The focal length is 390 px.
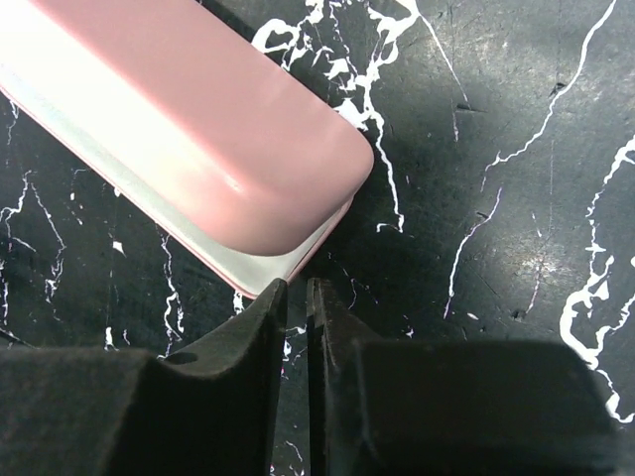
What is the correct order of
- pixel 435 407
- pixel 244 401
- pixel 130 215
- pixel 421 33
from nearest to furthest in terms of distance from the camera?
pixel 435 407, pixel 244 401, pixel 421 33, pixel 130 215

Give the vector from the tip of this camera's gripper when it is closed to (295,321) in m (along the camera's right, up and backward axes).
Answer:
(-0.002, -0.019, -0.027)

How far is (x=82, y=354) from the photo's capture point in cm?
3.3

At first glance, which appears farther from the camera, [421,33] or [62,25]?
[421,33]

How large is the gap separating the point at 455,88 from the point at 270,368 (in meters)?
0.106

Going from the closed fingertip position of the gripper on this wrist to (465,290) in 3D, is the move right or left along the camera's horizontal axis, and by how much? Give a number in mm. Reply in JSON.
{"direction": "right", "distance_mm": 64}

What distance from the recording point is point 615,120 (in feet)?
0.386

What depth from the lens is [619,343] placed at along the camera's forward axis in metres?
0.137

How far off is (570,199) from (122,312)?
21.2cm

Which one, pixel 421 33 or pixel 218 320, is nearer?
pixel 421 33

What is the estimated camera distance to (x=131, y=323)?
210 millimetres

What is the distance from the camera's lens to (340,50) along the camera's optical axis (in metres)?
0.136

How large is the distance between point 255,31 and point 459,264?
0.115m

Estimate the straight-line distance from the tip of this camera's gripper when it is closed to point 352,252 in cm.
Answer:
2.7

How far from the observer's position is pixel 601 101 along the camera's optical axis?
0.385 ft

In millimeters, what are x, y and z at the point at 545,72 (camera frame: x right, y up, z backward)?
(70, 52, -120)

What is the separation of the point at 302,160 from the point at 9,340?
0.273m

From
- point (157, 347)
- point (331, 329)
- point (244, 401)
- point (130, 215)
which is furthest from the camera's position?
point (157, 347)

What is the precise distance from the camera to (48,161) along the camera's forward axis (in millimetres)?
193

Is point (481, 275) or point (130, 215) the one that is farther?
point (130, 215)

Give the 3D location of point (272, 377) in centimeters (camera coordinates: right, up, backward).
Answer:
(-1.3, -3.9, -11.1)

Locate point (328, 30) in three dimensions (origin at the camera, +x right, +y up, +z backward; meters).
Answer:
(0.004, 0.074, -0.135)

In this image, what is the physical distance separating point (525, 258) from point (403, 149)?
5.8cm

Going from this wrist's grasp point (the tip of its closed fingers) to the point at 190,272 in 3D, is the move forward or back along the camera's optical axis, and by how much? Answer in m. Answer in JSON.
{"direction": "forward", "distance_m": 0.037}

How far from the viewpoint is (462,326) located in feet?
0.501

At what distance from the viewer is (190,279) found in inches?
7.39
